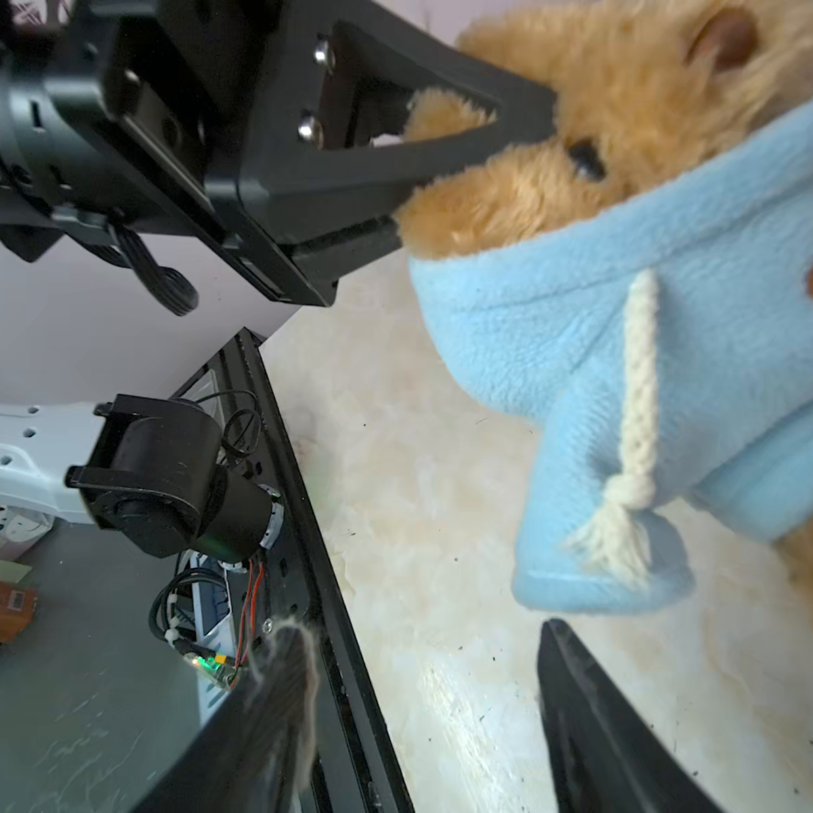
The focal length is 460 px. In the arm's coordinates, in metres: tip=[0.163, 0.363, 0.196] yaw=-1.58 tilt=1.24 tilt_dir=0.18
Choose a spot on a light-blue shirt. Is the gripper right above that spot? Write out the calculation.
Light-blue shirt: at (805, 387)
Where the gripper would land: (604, 738)
Offset right in the image ≈ 0.089 m
Offset up in the image ≈ 0.038 m
Image right, in the arm's axes = (cos(yaw), sin(yaw)) = (cos(-1.58), sin(-1.58)) = (-0.009, -1.000)
Image up, in the arm's axes = (-sin(yaw), cos(yaw)) = (1.000, -0.009)
Move = offset right × image right + offset up × image up = 0.089 × (-0.009, -1.000) + 0.038 × (1.000, -0.009) = (0.037, -0.089) m
Goal = tip + move = (0.163, 0.363) + (0.037, -0.089) = (0.200, 0.274) m
Length of the move = √(0.037² + (-0.089)²) = 0.096 m
Lined up (within 0.02 m)? 0.096 ≥ 0.02, so no
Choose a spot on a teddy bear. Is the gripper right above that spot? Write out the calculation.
Teddy bear: at (756, 280)
Where the gripper would land: (604, 738)
Offset right in the image ≈ 0.086 m
Offset up in the image ≈ 0.051 m
Image right, in the arm's axes = (cos(yaw), sin(yaw)) = (cos(-1.58), sin(-1.58)) = (-0.009, -1.000)
Image up, in the arm's axes = (-sin(yaw), cos(yaw)) = (1.000, -0.009)
Move = offset right × image right + offset up × image up = 0.086 × (-0.009, -1.000) + 0.051 × (1.000, -0.009) = (0.050, -0.086) m
Goal = tip + move = (0.163, 0.363) + (0.050, -0.086) = (0.213, 0.277) m
Length of the move = √(0.050² + (-0.086)²) = 0.099 m
Lined up (within 0.02 m)? 0.099 ≥ 0.02, so no
